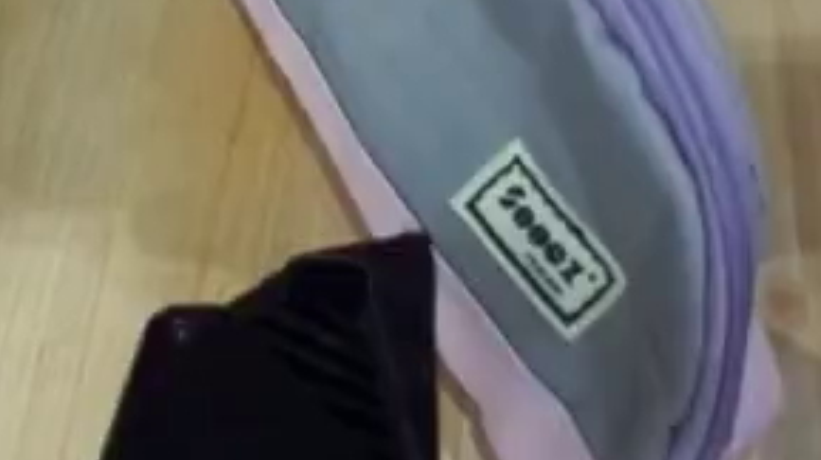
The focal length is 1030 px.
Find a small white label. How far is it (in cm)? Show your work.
Location: (512, 208)
Edge pixels: (480, 168), (601, 312)
Size in the image = sqrt((601 - 480)^2 + (312 - 168)^2) = 188 px
True size ≈ 3.9 cm
Distance = focal length * true size / size in the image = 1030 * 3.9 / 188 = 21.4 cm
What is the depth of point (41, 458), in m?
0.237
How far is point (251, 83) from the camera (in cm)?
29.2
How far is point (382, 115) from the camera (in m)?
0.235
